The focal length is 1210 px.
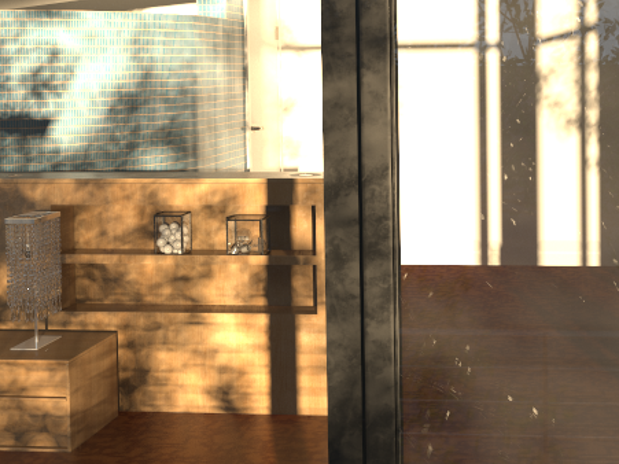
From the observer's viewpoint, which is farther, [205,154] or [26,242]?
[205,154]

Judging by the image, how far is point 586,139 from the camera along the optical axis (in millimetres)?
1881

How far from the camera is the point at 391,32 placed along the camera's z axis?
192 centimetres

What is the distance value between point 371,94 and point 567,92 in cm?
31

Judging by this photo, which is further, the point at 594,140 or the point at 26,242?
the point at 26,242

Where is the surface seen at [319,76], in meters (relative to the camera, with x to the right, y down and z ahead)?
(0.07, -1.12, 8.70)

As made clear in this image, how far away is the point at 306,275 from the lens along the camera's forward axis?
525 centimetres

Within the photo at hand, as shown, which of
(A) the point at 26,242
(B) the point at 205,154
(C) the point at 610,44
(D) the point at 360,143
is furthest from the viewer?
(B) the point at 205,154

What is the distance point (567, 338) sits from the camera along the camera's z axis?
1.93m

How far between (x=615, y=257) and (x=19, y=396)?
331 centimetres

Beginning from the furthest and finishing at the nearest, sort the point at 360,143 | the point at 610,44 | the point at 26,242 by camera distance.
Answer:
the point at 26,242 > the point at 360,143 > the point at 610,44

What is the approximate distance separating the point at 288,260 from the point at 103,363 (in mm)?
837

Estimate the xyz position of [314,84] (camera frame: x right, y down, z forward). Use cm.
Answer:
(4, -106, 872)

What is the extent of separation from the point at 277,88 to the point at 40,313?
13.5 feet

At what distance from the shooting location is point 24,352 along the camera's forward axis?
191 inches

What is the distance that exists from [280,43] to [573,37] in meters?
6.97

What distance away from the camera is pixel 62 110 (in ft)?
20.6

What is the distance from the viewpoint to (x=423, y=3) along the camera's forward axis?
1907 millimetres

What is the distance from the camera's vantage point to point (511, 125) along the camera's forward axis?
6.25ft

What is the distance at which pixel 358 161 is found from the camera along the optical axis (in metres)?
2.02

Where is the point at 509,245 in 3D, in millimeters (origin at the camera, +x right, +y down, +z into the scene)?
(320, 21, 1930)

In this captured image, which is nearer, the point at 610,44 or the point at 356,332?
the point at 610,44

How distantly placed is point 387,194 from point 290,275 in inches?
131
